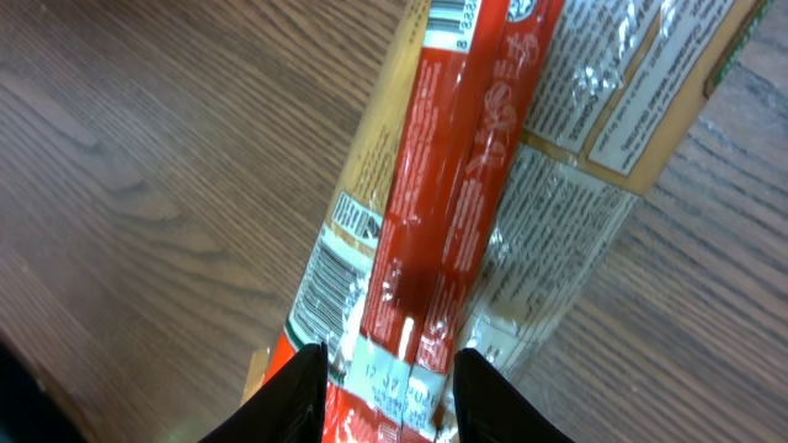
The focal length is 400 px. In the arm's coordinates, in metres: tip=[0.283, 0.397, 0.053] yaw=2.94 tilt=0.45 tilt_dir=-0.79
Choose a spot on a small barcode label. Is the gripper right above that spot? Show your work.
Small barcode label: at (452, 19)
Going straight down, the gripper lands at: (414, 333)
Gap right in the image ≈ 0.008 m
Gap up in the image ≈ 0.080 m
Image right, in the arm's axes = (cos(yaw), sin(yaw)) = (cos(2.94), sin(2.94)) = (-0.980, 0.200)
Image up, in the arm's axes = (-sin(yaw), cos(yaw)) = (-0.200, -0.980)
Move = gap right × image right + gap up × image up = 0.008 × (-0.980, 0.200) + 0.080 × (-0.200, -0.980) = (-0.024, -0.077) m
Target = tip + move = (0.283, 0.397) + (-0.024, -0.077) = (0.259, 0.320) m
Length of the move = √((-0.024)² + (-0.077)²) = 0.081 m
Lined up (within 0.02 m)? 0.081 ≥ 0.02, so no
